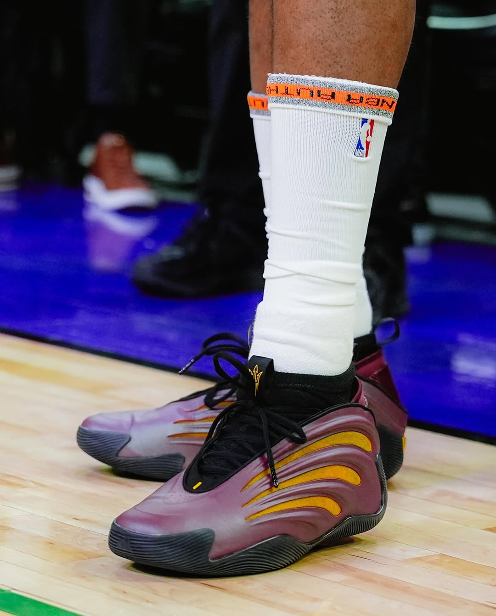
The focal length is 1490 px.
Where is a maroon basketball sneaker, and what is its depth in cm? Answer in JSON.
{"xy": [198, 411], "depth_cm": 154.8}
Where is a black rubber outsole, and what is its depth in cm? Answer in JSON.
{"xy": [239, 562], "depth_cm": 130.1}
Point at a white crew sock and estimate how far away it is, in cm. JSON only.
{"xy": [317, 217], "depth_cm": 134.3}
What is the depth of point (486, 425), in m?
1.773
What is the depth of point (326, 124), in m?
1.340
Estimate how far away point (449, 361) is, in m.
2.089
